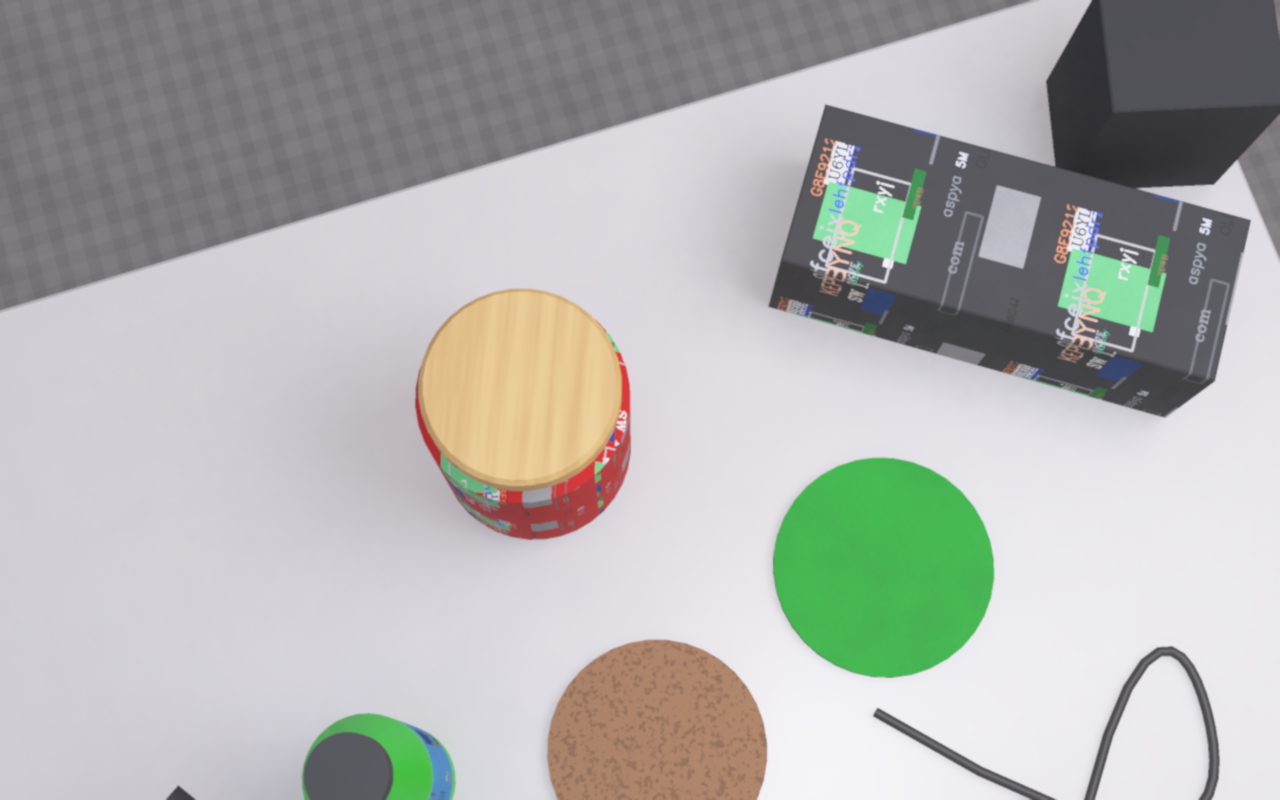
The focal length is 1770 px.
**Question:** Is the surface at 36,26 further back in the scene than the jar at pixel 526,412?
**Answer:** yes

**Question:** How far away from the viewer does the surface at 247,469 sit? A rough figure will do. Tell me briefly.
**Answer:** I'd estimate 80 cm.

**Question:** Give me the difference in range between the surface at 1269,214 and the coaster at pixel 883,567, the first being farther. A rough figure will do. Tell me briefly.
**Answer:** 93 cm farther.

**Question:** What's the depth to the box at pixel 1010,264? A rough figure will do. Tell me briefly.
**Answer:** I'd say 74 cm.

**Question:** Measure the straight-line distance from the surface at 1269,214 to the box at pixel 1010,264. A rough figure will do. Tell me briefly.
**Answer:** About 108 cm apart.

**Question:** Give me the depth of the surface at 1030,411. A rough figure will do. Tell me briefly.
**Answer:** I'd say 80 cm.

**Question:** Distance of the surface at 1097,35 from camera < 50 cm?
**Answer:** no

